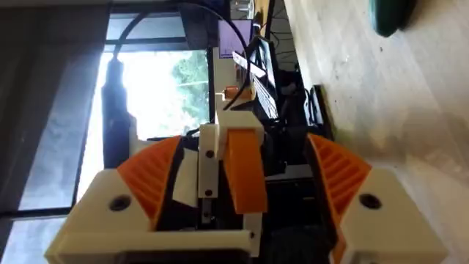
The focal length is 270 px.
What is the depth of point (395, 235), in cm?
10.1
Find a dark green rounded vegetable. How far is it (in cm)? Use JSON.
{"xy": [396, 15], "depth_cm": 22.8}
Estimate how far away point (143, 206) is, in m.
0.111
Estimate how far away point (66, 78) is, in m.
2.295
